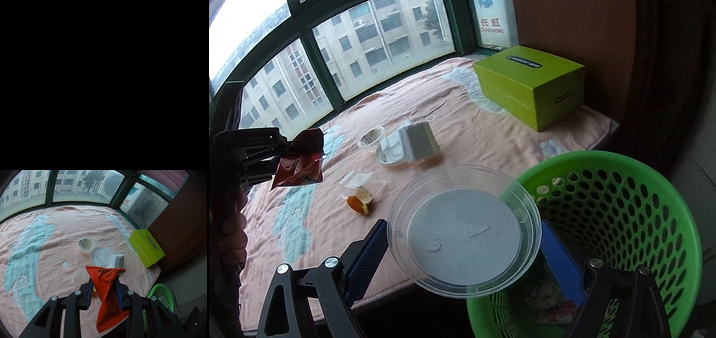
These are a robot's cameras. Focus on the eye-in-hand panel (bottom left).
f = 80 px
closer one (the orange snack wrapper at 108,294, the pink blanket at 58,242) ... the orange snack wrapper
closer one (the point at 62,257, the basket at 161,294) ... the point at 62,257
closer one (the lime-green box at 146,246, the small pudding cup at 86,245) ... the small pudding cup
